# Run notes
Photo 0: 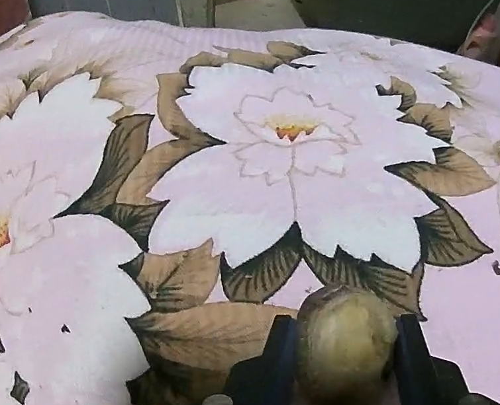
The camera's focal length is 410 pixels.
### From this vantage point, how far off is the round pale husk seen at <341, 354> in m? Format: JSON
{"answer_m": 0.103}

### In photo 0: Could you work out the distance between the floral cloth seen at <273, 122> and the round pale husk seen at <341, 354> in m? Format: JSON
{"answer_m": 0.084}

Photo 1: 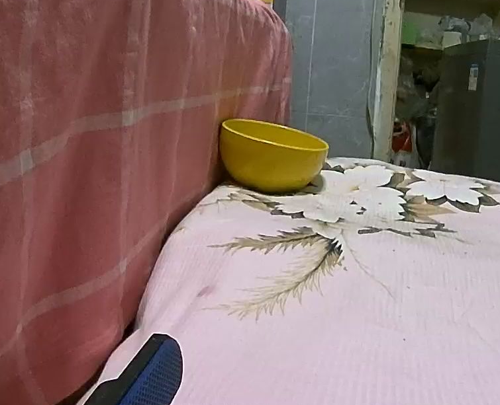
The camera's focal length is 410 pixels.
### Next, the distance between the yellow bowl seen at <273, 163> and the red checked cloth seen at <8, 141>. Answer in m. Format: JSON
{"answer_m": 0.329}

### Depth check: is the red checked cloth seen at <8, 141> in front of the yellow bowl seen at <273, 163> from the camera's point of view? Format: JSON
{"answer": true}

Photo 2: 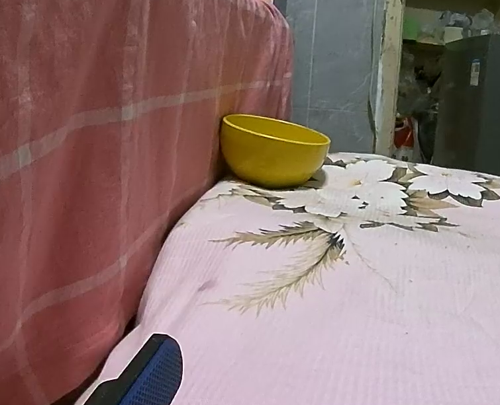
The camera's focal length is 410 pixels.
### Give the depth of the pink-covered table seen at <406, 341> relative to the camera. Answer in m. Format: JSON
{"answer_m": 0.205}

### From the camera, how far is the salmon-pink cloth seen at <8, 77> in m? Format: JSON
{"answer_m": 0.147}

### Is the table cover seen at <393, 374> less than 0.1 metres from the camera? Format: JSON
{"answer": false}

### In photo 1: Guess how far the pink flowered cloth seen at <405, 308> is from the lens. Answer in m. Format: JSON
{"answer_m": 0.244}

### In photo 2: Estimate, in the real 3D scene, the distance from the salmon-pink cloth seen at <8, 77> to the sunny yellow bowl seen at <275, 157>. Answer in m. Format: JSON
{"answer_m": 0.333}

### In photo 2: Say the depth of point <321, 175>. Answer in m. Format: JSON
{"answer_m": 0.529}

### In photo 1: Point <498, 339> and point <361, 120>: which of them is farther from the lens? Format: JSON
{"answer": "point <361, 120>"}

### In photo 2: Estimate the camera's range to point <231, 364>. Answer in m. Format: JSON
{"answer_m": 0.195}

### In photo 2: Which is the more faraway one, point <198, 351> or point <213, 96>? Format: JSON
{"answer": "point <213, 96>"}

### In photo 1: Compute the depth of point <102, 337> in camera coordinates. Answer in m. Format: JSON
{"answer_m": 0.268}

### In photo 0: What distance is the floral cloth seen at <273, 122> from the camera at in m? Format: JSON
{"answer_m": 0.147}

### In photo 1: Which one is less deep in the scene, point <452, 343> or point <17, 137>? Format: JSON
{"answer": "point <17, 137>"}

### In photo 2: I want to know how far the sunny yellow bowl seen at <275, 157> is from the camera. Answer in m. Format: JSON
{"answer_m": 0.451}

